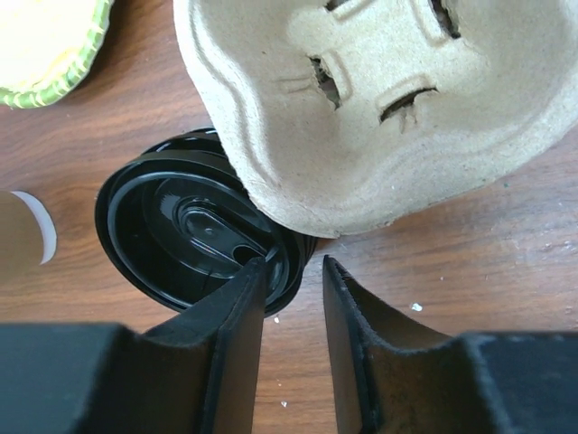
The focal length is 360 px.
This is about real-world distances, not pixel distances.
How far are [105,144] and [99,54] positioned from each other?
54mm

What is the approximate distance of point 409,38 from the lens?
0.400 ft

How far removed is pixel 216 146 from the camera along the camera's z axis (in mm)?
136

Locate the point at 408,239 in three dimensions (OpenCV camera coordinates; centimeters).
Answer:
(5.6, 0.8, 17.6)

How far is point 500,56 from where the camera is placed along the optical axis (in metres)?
0.10

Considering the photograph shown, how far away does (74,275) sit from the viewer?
282 millimetres

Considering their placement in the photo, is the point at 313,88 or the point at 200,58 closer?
the point at 200,58

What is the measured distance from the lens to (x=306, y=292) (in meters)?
0.21

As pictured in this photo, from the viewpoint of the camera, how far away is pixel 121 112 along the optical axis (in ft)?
0.73

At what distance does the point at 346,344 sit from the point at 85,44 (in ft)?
0.68

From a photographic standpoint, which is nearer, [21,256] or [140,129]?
[140,129]

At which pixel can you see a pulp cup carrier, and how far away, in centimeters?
(361,108), 13.5 centimeters

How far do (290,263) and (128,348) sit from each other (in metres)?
0.11

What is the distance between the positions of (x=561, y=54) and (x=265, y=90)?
7.8 centimetres

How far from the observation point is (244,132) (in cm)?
11.1

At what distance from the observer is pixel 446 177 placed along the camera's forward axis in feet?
0.30

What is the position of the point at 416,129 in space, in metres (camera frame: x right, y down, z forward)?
(0.034, -0.026, 0.100)

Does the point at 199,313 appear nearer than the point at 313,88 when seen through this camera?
Yes
